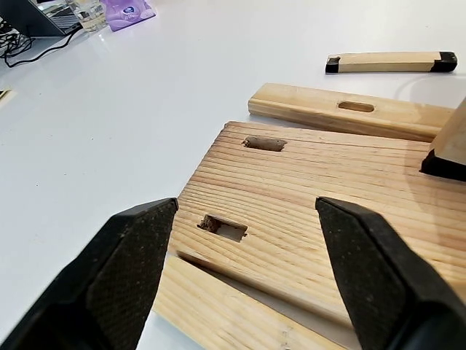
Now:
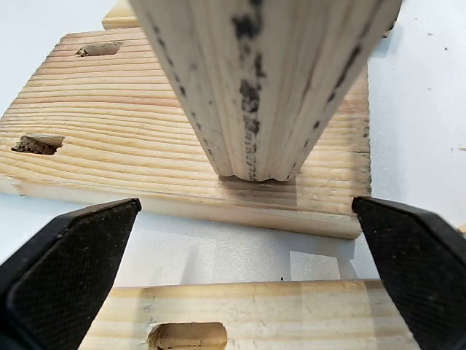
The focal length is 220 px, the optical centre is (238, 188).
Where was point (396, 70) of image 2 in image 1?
out of view
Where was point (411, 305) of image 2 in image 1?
on the gripper
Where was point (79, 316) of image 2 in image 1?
on the gripper
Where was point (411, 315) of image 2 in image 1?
on the gripper
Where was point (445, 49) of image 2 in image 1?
out of view
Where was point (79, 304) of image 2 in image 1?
on the gripper
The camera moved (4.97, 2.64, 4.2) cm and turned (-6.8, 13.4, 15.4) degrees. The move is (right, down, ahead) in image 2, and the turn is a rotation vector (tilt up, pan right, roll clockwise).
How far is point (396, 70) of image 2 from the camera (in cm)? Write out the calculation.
Match in image 1: out of view, so can't triangulate
Estimated depth ≈ 16.0 cm
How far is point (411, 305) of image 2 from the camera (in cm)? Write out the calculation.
Match in image 1: it moves with the camera, so can't triangulate
Estimated depth ≈ 6.6 cm
